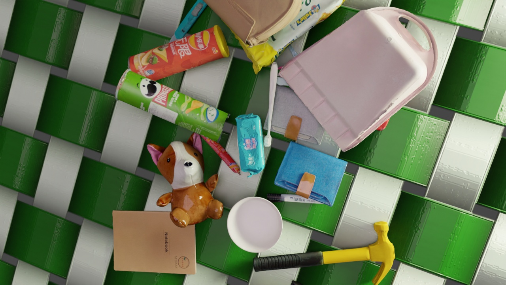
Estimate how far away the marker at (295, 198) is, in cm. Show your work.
Edges: (268, 200), (321, 202)
Real size across the view ≈ 11.7 cm
Apparent size = √((321 - 268)² + (202 - 200)²) = 53 px
Focal length ≈ 360 px
Distance from the camera = focal length · real size / apparent size = 360 · 11.7 / 53 = 79.5 cm
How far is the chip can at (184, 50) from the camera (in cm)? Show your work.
Edges: (132, 71), (225, 38)
Real size across the view ≈ 21.9 cm
Apparent size = √((225 - 132)² + (71 - 38)²) = 99 px
Distance from the camera = focal length · real size / apparent size = 360 · 21.9 / 99 = 79.6 cm
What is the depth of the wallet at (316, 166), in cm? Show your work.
Edges: (281, 163), (340, 184)
Real size across the view ≈ 13.3 cm
Apparent size = √((340 - 281)² + (184 - 163)²) = 63 px
Distance from the camera = focal length · real size / apparent size = 360 · 13.3 / 63 = 76.0 cm
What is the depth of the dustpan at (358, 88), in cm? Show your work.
Edges: (311, 113), (423, 22)
Real size across the view ≈ 29.8 cm
Apparent size = √((423 - 311)² + (113 - 22)²) = 144 px
Distance from the camera = focal length · real size / apparent size = 360 · 29.8 / 144 = 74.5 cm
